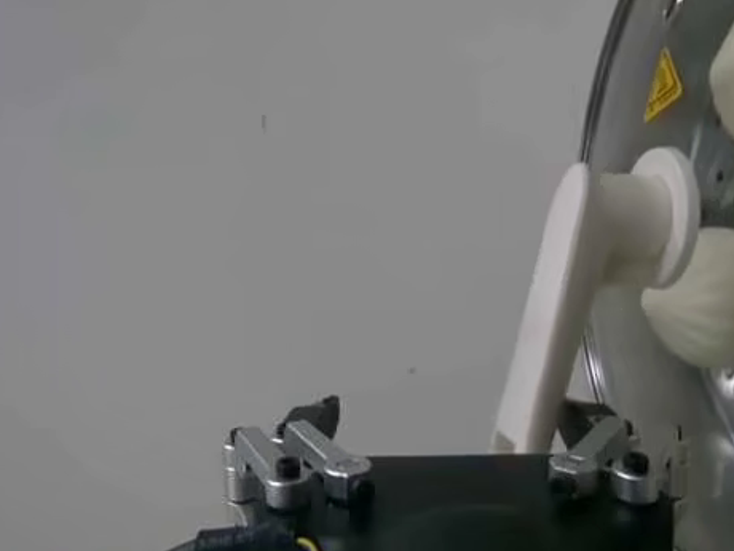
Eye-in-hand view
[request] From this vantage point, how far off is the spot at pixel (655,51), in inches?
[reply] 10.9 in
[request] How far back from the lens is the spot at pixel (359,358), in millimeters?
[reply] 478 mm
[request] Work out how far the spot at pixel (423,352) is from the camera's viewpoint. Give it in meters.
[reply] 0.477 m
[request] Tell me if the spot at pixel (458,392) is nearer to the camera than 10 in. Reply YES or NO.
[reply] NO
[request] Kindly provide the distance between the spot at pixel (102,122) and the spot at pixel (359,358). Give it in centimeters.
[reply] 31.3 cm
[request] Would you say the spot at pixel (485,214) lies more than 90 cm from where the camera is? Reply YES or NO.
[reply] NO
